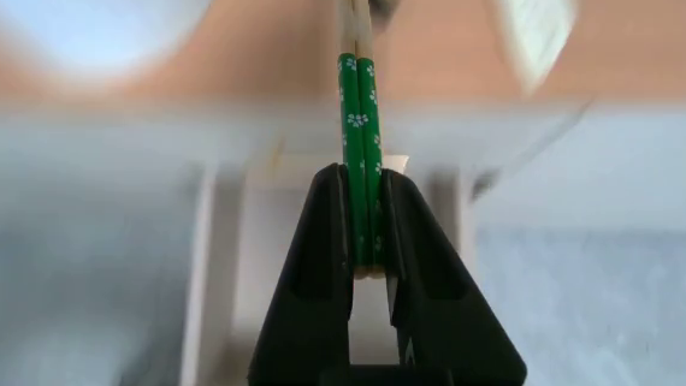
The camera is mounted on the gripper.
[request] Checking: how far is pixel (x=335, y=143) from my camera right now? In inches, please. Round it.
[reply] 16 inches
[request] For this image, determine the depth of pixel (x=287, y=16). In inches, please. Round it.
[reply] 12 inches
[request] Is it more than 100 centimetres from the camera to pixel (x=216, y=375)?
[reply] no
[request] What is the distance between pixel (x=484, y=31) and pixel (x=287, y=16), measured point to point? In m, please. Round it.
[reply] 0.15 metres
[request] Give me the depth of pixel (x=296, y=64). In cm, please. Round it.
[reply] 28 centimetres
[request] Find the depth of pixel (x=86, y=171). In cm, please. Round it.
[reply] 46 centimetres
